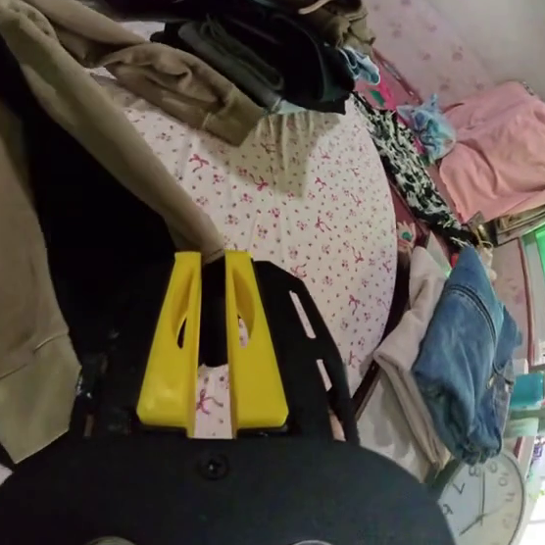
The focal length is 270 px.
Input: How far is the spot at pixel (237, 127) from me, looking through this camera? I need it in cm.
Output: 35.1
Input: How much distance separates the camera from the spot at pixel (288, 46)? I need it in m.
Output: 0.272
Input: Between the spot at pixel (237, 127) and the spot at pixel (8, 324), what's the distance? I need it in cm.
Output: 36.2
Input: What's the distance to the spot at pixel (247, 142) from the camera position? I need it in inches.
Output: 15.0
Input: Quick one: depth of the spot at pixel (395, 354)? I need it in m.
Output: 0.342
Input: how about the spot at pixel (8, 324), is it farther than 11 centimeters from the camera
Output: yes
